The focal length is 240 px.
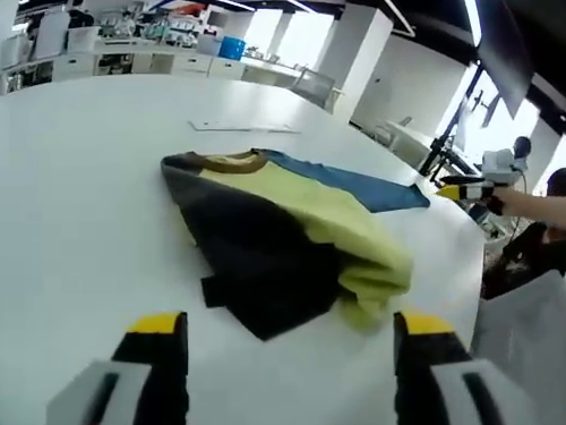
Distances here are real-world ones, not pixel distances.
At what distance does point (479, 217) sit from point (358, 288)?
247.5 cm

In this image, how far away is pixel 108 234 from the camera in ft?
0.622

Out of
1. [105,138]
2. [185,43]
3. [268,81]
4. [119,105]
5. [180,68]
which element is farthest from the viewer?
[185,43]

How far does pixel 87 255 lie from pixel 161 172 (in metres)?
0.160

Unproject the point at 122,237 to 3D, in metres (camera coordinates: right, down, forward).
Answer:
(-0.156, 0.024, 0.194)

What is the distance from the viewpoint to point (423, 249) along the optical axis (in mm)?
365

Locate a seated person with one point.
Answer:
[531, 258]

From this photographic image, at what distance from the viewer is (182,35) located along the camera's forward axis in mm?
4207

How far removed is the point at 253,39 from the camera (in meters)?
5.763

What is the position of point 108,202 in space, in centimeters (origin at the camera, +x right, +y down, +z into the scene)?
(-19.9, -1.2, 21.8)

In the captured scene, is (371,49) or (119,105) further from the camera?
(371,49)

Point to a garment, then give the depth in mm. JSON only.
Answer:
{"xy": [279, 231], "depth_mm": 210}

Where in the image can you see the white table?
(52,231)

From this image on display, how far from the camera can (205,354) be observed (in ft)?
0.478

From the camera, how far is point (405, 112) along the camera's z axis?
4347 mm

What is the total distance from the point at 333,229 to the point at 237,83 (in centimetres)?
99.7

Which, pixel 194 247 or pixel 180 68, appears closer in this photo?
pixel 194 247

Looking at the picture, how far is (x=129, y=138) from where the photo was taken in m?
0.331

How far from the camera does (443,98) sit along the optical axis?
3697 millimetres

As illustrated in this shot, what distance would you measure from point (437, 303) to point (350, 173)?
1.060 ft
